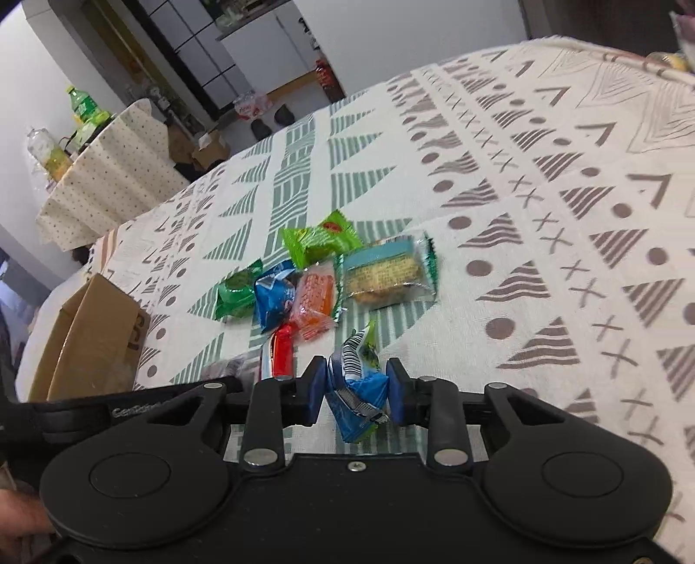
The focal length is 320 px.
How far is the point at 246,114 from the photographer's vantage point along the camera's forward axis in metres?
2.19

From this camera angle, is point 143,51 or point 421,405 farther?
point 143,51

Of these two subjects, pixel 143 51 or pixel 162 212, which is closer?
pixel 162 212

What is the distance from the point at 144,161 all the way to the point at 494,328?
101.4cm

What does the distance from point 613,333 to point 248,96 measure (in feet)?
8.99

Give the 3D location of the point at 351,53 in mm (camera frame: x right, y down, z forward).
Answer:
(-23, -997, 1135)

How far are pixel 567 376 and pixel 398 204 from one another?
0.19 metres

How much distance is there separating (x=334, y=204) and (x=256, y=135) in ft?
6.17

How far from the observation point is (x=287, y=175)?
0.40m

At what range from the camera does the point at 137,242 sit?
0.58m

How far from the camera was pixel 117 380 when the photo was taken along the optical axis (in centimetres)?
27.0

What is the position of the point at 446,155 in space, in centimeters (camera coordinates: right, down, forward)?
(8.6, -12.4, 28.4)

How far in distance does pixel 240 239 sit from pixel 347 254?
183mm

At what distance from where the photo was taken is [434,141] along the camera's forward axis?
30.4 cm

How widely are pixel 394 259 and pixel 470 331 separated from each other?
7.0 centimetres

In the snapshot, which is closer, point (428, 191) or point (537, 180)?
point (537, 180)

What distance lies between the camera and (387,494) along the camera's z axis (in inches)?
1.87

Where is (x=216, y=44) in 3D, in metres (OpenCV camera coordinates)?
(-1.326, -2.265, 2.208)

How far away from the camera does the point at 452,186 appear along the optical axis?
0.26 m

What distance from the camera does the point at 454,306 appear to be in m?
0.20

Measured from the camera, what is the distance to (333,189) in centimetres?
33.2

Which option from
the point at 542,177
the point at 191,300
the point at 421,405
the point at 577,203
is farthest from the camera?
the point at 191,300

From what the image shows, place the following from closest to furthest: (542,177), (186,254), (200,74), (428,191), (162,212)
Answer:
(542,177) → (428,191) → (186,254) → (162,212) → (200,74)
